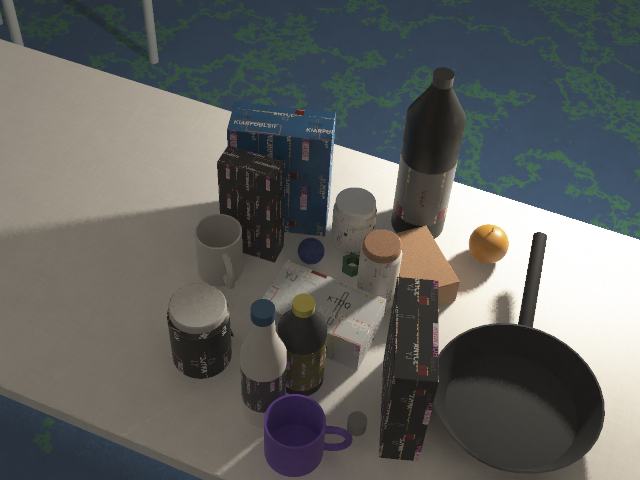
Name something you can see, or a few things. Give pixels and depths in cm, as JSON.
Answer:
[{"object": "mug", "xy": [222, 259], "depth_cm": 136.7}]

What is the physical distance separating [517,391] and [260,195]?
0.47 meters

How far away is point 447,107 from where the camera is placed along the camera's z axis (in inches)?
51.34

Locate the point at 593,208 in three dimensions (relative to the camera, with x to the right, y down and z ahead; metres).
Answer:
(0.735, -0.085, 2.448)

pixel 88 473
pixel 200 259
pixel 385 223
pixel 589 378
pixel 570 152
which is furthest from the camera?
pixel 570 152

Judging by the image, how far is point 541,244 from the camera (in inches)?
55.24

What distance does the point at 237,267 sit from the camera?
4.600 ft

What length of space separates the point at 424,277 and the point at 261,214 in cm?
26.4

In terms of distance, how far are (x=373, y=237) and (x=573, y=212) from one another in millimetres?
1272

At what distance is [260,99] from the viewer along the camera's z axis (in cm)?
269.0

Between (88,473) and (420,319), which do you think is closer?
(420,319)

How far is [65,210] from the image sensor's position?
4.940ft

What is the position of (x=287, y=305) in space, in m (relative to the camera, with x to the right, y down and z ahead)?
(-0.047, 0.095, 1.316)

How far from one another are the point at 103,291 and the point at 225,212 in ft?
0.73

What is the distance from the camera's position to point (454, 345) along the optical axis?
1310 mm

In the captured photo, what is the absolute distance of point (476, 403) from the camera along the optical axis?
1.29 metres

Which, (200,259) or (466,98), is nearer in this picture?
(200,259)

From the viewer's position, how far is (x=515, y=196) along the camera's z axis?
2466mm
